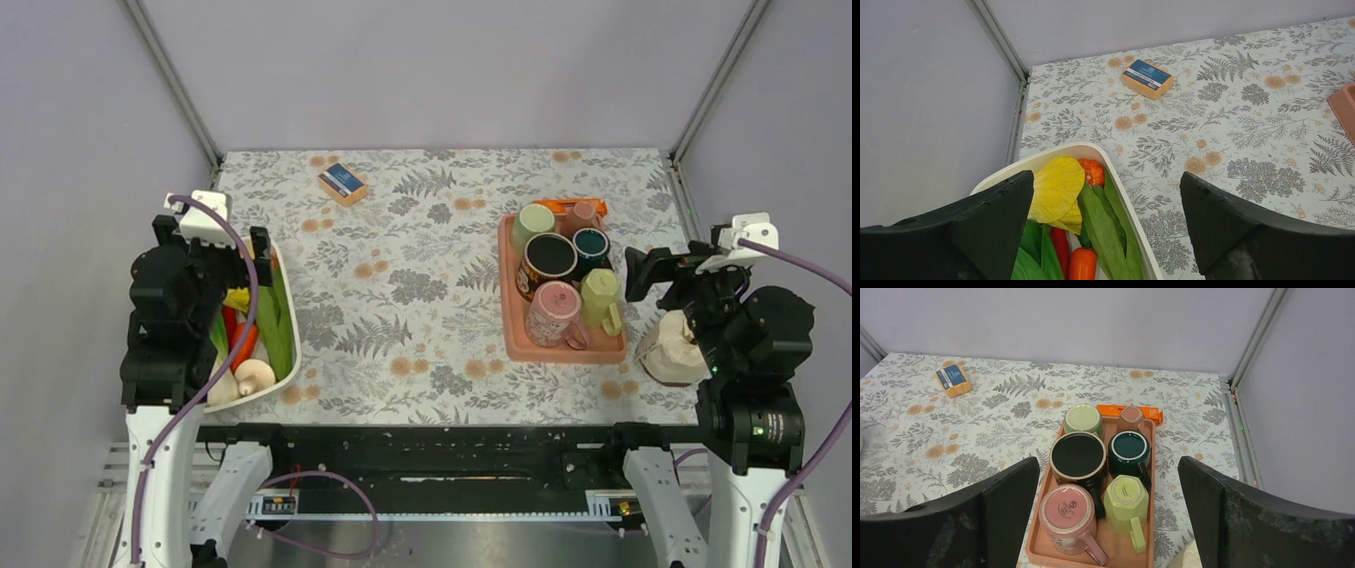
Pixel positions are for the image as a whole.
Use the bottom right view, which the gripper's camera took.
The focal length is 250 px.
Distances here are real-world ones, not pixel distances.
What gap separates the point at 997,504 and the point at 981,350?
0.866 meters

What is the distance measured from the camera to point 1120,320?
684 mm

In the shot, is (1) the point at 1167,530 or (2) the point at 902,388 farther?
(2) the point at 902,388

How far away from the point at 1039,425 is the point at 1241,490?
0.613m

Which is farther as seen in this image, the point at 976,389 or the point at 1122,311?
the point at 976,389

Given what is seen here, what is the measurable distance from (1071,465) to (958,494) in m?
0.351

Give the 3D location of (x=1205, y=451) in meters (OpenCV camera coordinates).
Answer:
(0.228, 0.051, 0.603)

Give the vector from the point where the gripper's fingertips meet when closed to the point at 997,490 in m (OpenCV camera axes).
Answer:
(-0.042, 0.005, -0.053)

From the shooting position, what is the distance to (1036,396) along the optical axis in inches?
28.42

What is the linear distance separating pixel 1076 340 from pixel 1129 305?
0.192 meters

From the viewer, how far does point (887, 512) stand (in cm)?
52.2

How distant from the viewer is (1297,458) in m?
0.481

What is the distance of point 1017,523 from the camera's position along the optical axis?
115 millimetres

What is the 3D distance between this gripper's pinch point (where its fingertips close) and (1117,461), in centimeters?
33.4

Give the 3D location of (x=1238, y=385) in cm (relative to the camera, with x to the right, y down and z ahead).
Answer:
(39.2, -13.9, 76.1)

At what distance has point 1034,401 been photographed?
713 mm

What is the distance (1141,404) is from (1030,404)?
0.309m

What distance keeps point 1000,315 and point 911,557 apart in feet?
2.597

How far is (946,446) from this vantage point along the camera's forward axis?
621 mm

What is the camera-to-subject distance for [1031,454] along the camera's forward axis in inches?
23.86

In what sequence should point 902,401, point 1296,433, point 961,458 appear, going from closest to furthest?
point 1296,433 < point 961,458 < point 902,401

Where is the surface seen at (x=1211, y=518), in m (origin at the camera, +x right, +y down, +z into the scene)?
(0.042, 0.036, 0.103)

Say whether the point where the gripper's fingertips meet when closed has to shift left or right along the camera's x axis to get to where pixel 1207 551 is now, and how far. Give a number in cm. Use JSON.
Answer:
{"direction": "right", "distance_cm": 4.3}

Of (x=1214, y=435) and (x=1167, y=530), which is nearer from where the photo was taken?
(x=1167, y=530)

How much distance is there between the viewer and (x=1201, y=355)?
0.739m

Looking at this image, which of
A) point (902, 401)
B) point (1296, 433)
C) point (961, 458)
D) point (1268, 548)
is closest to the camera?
point (1268, 548)

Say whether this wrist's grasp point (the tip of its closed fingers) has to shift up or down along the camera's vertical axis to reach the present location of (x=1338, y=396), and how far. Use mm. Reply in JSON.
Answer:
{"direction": "up", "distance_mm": 74}
